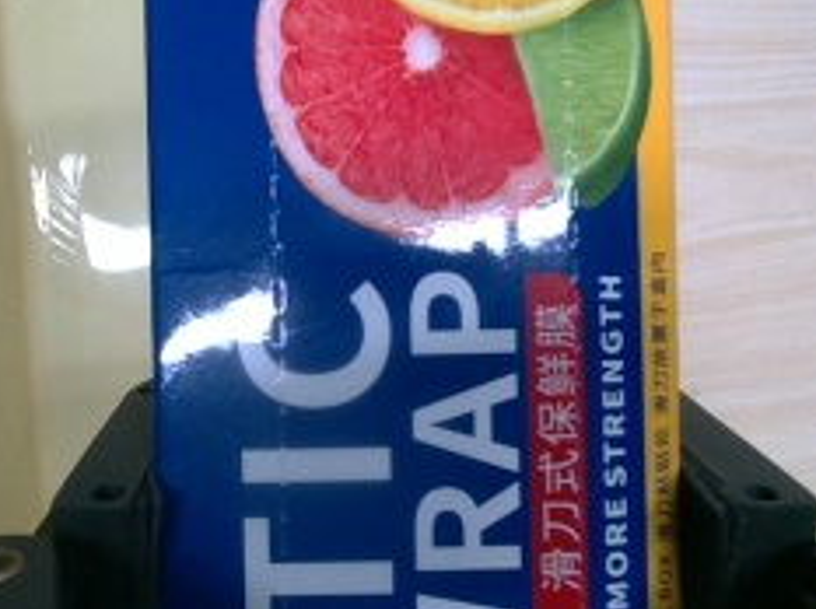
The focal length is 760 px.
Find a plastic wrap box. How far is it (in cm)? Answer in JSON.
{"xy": [404, 393], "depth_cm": 7.8}
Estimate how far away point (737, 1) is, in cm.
36.9
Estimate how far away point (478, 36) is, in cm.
7.9
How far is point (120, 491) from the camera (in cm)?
7.5
